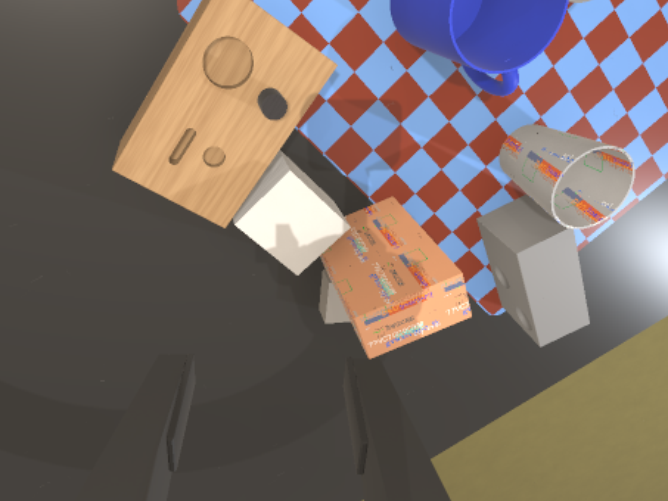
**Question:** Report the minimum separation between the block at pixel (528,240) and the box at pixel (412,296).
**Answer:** around 2.8 inches

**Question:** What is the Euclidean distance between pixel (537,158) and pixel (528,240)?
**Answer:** around 2.8 inches

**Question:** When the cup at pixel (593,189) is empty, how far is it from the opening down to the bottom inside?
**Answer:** around 3.1 inches

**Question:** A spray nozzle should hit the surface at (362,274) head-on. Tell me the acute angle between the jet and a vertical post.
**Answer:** around 90°

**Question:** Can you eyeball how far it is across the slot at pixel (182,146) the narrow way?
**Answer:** around 0.3 inches

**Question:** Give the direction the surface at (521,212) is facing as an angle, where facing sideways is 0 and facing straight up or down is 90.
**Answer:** around 0°

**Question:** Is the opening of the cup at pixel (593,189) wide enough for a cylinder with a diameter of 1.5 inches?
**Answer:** yes

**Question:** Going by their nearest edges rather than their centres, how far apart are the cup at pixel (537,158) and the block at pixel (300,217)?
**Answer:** around 5.7 inches

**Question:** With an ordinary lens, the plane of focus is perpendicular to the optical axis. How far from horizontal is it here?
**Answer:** around 34°

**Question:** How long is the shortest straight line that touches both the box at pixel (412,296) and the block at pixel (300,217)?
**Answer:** around 0.2 inches

